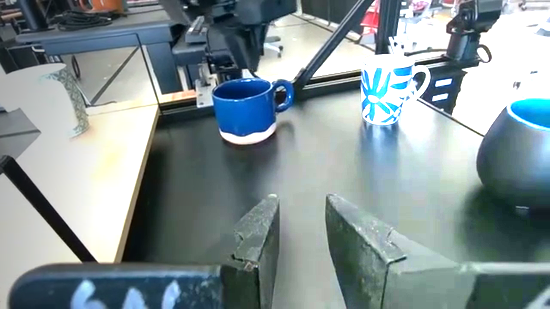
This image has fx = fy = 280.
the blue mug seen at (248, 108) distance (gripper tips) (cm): 35.5
